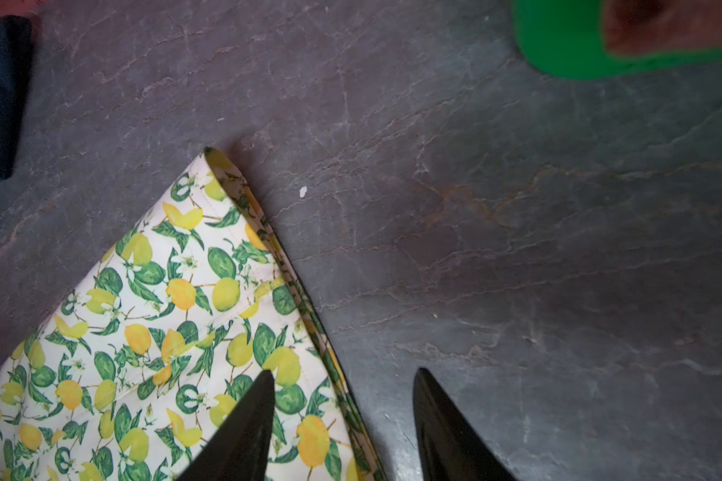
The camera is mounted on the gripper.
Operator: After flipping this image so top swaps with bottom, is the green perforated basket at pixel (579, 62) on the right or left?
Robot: right
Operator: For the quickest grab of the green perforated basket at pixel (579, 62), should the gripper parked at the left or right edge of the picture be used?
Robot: right
